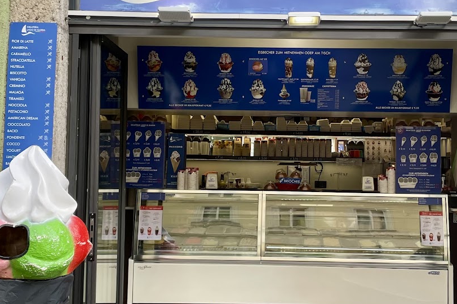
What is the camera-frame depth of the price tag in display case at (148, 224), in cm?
589.1
